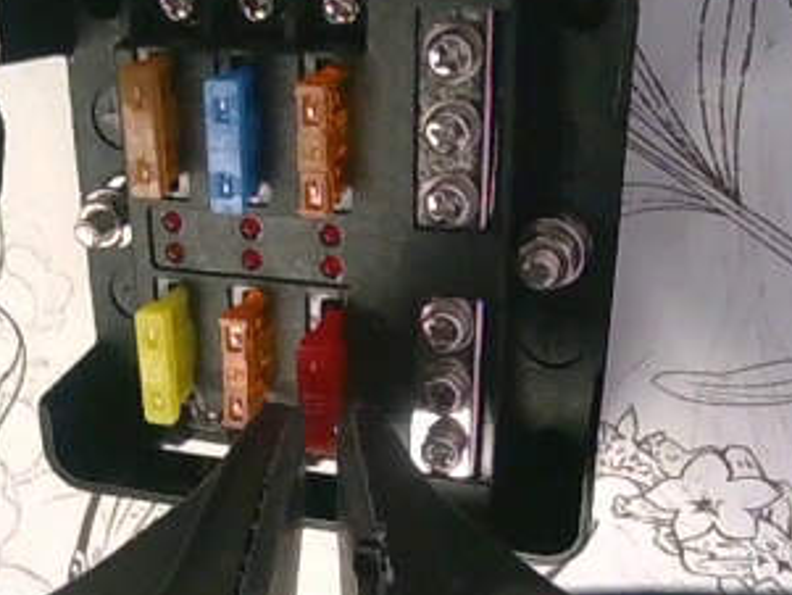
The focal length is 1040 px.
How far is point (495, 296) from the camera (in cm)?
14.5
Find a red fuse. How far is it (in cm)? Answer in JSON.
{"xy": [322, 372], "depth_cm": 15.0}
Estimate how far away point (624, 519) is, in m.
0.183
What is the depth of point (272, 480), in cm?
11.6
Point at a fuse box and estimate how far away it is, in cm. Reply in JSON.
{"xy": [538, 61], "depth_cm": 13.8}
